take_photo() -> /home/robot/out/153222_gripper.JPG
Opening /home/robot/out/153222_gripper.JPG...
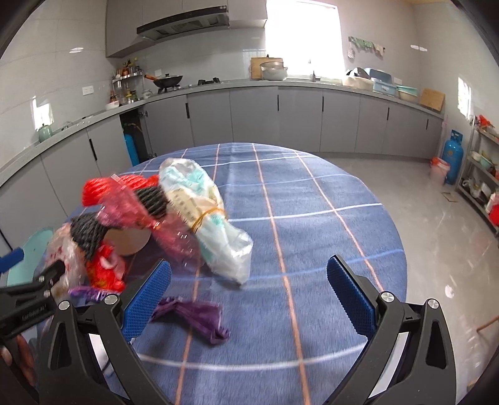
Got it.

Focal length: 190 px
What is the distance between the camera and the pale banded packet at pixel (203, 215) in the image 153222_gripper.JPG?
18.9 cm
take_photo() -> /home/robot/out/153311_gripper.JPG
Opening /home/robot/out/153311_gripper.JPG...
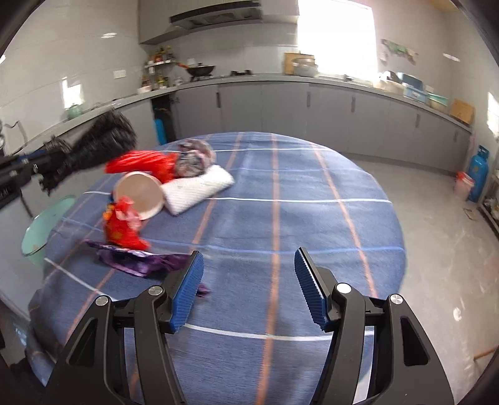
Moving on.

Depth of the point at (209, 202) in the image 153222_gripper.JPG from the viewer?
20.1 cm
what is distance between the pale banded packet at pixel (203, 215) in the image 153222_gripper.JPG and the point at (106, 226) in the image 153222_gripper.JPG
10.3 cm
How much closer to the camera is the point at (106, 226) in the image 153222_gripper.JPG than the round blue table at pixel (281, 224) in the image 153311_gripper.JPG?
6.7 cm
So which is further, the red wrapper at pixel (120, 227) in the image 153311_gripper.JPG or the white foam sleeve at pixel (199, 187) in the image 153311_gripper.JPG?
the white foam sleeve
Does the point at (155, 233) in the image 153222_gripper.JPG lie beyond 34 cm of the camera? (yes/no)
no
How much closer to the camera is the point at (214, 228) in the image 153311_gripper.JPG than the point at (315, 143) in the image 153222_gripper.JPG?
153.0 cm
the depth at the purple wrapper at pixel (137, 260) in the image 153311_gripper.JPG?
17.4 cm
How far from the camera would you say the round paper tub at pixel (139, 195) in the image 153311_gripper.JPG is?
23.6 cm
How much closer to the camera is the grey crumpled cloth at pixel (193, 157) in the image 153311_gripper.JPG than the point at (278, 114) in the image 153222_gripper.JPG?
131.7 cm
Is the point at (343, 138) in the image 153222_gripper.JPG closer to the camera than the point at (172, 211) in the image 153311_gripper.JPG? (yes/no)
no
